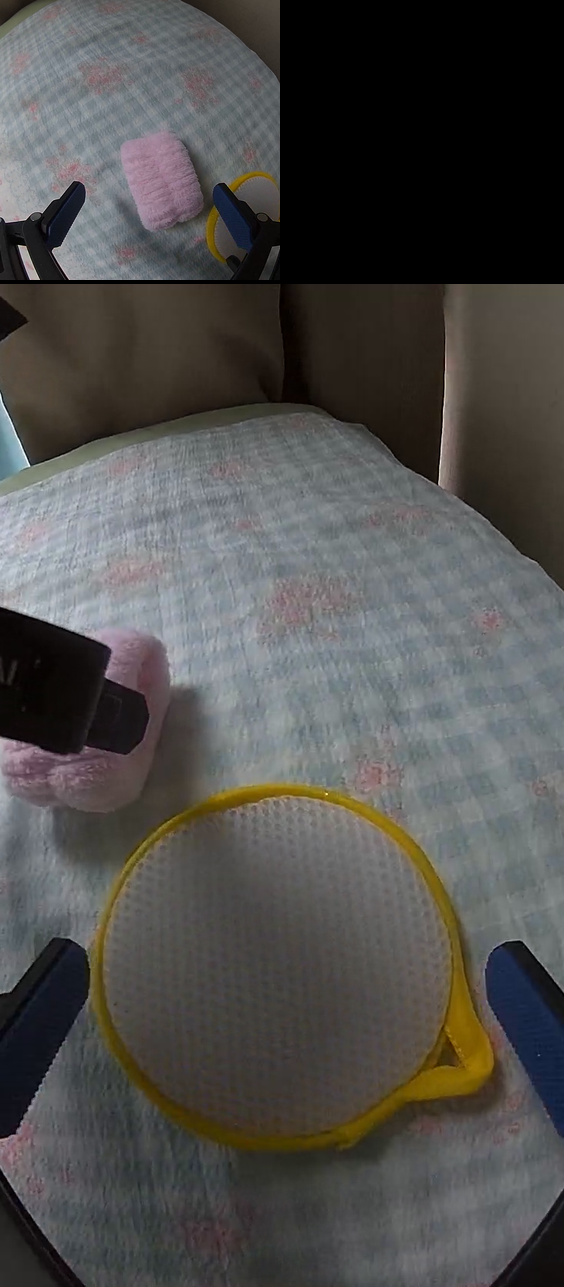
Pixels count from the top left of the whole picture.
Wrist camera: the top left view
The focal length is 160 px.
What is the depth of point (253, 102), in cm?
16.6
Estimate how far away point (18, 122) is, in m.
0.147
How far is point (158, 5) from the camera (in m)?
0.195
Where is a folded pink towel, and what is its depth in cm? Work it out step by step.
Location: (163, 180)
Endpoints: (130, 190), (194, 168)
Apparent size = sqrt((194 - 130)^2 + (190 - 168)^2) = 68 px
Actual size: about 4.8 cm
Depth = focal length * actual size / apparent size = 160 * 4.8 / 68 = 11.3 cm
